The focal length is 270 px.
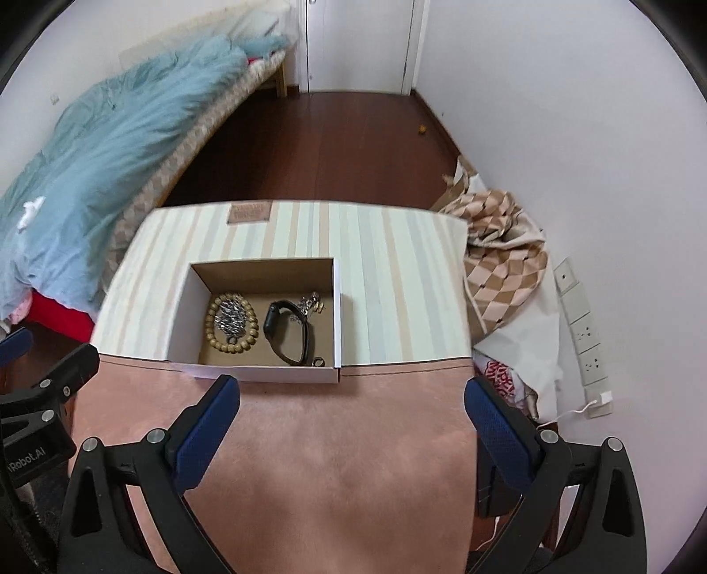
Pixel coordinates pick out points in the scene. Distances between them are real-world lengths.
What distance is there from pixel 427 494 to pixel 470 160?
4.463 ft

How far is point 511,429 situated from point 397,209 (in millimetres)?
405

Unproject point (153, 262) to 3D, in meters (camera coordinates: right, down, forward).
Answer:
(-0.328, -0.062, 0.360)

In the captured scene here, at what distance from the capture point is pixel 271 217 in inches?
16.06

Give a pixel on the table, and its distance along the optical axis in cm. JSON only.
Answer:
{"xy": [398, 283], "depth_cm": 35.8}

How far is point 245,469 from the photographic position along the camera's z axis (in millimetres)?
237

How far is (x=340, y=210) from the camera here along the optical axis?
1.377 ft

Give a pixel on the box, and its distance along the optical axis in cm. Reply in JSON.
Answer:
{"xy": [261, 375], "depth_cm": 25.7}

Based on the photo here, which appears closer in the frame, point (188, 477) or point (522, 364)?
point (188, 477)

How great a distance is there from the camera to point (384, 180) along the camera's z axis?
1162 millimetres

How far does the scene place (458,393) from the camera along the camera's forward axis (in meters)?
0.289

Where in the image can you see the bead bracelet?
(232,322)

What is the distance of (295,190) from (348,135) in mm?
592

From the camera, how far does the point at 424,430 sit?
26.8 centimetres

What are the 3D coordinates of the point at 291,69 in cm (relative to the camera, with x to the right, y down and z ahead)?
(-48.4, -185.4, 156.9)

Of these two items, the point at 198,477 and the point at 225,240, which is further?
the point at 225,240

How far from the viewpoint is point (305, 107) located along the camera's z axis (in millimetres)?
1592

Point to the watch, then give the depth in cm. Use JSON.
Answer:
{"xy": [287, 331], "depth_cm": 31.6}

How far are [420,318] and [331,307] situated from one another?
0.365 ft

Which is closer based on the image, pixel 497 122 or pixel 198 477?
pixel 198 477

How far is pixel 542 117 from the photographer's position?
559 millimetres
